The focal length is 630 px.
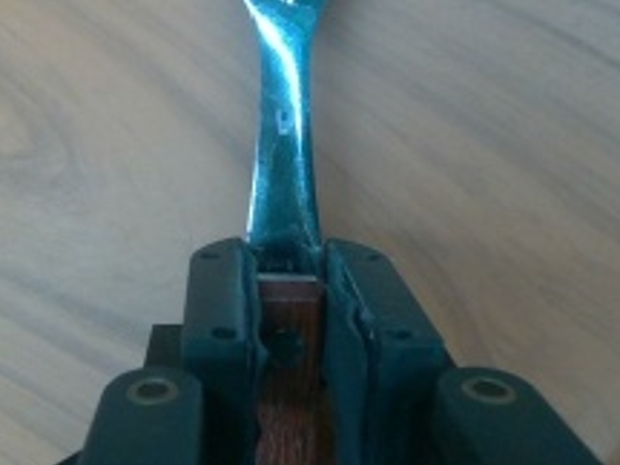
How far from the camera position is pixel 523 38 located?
11.1 centimetres

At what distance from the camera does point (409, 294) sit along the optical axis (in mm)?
83

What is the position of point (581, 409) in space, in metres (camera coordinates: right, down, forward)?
(0.047, 0.031, 0.114)

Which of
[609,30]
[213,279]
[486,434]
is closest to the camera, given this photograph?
[486,434]

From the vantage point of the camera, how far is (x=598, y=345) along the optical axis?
4.44 inches

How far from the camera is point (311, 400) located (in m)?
0.09

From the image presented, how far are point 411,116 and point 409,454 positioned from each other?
61mm

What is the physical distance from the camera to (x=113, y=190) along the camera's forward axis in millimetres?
121

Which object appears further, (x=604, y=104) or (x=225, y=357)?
(x=604, y=104)

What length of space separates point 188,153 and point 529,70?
0.203ft

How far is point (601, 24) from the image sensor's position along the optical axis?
11.0 cm

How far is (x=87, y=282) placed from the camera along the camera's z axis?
12.3 cm

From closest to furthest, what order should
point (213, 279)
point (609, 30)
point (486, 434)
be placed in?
point (486, 434)
point (213, 279)
point (609, 30)

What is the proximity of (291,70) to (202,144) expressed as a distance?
0.03 meters

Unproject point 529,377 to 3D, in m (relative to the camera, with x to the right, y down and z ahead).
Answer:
(0.038, 0.026, 0.114)

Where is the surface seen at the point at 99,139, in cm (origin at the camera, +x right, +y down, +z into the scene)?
(-4.2, -1.9, 12.0)

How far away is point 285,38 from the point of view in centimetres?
9.1

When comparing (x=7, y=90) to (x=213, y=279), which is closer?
(x=213, y=279)

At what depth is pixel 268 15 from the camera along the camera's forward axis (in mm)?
91

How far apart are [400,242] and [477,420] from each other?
0.05 metres

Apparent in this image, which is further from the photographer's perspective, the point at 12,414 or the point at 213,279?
the point at 12,414

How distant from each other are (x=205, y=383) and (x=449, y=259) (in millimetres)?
58
